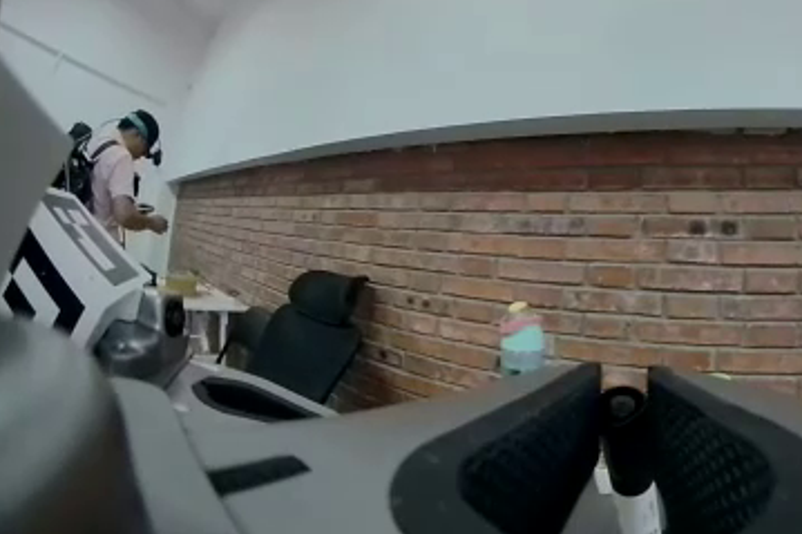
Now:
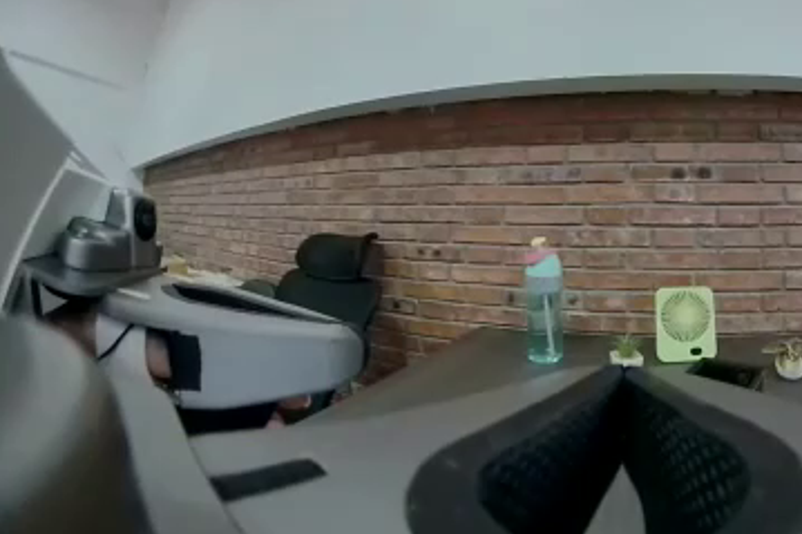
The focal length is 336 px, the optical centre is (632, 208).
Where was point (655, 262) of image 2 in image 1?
[666, 335]
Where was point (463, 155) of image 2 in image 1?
[461, 199]
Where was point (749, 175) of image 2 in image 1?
[784, 230]
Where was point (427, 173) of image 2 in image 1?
[424, 216]
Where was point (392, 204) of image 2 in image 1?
[387, 246]
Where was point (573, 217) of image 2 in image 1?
[572, 276]
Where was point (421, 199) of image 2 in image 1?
[415, 244]
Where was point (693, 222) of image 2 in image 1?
[714, 288]
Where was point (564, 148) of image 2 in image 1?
[566, 196]
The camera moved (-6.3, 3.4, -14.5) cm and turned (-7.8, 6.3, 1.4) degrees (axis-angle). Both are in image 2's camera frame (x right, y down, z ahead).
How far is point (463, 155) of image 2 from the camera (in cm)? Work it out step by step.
Match in image 1: (461, 199)
Lens distortion: too large to triangulate
Depth ≈ 97.3 cm
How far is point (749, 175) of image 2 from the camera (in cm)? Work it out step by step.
Match in image 1: (784, 230)
Lens distortion: small
Without the rotation = (784, 230) rotated by (7.8, -6.3, -1.4) degrees = (741, 181)
Parallax in x = 741 - 749 = -8 px, too small to triangulate
Depth ≈ 90.3 cm
